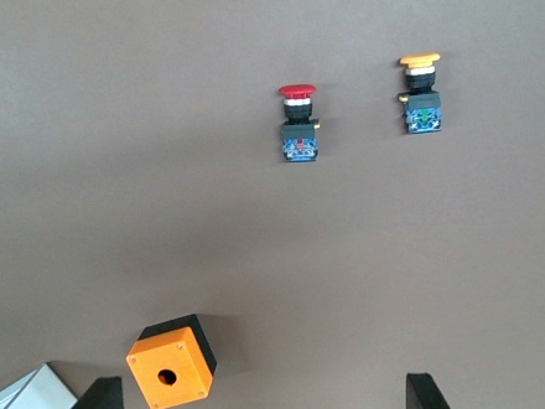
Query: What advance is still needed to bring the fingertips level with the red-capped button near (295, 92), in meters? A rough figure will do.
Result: 0.34 meters.
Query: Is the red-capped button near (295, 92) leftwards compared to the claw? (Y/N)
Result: N.
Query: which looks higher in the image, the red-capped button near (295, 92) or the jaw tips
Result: The red-capped button near (295, 92).
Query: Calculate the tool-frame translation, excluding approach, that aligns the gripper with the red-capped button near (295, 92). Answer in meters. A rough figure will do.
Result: Right by 0.01 meters, up by 0.14 meters.
